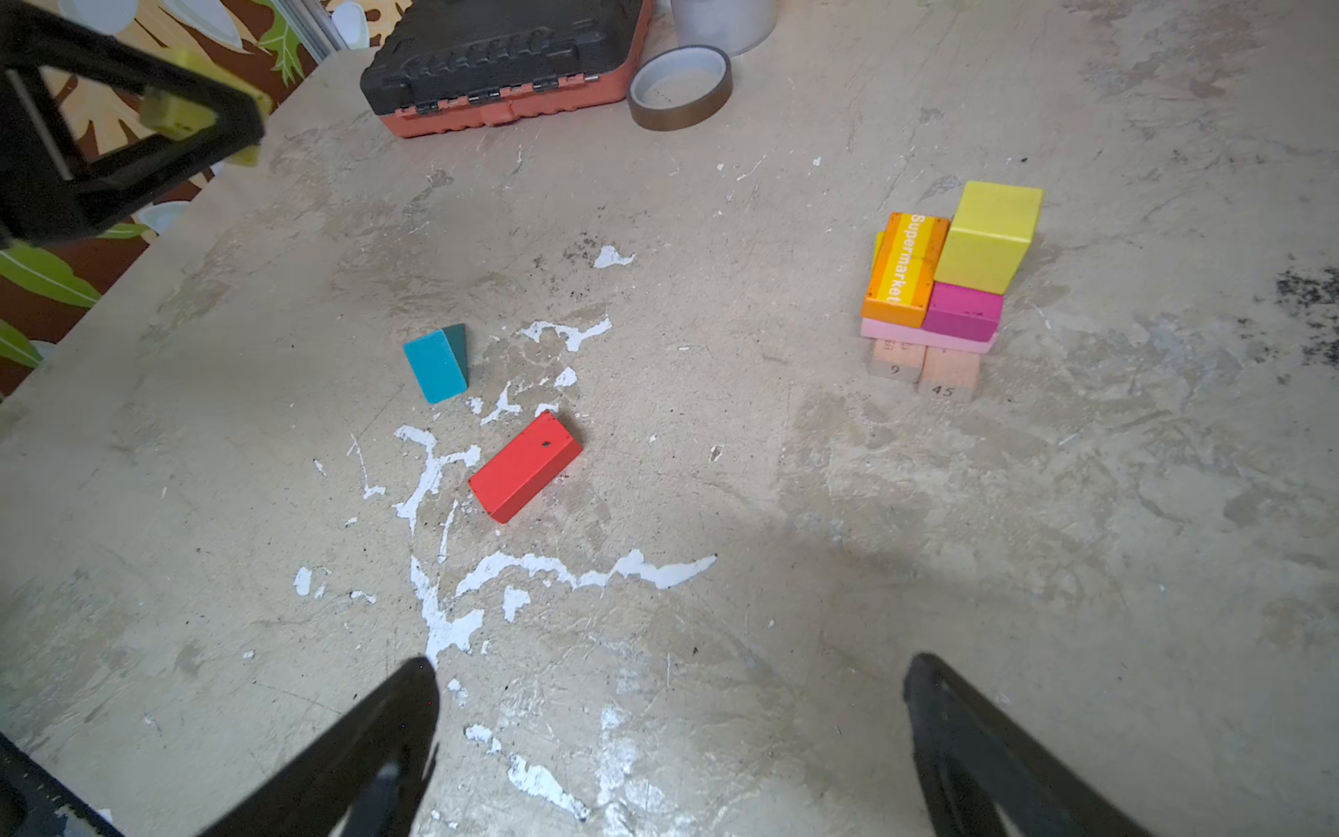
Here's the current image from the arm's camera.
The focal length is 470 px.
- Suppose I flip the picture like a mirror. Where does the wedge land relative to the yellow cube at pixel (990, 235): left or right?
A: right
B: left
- A
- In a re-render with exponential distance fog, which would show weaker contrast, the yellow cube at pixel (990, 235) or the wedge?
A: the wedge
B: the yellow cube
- A
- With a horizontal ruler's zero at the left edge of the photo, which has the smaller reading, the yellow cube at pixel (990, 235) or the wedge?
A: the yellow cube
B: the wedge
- B
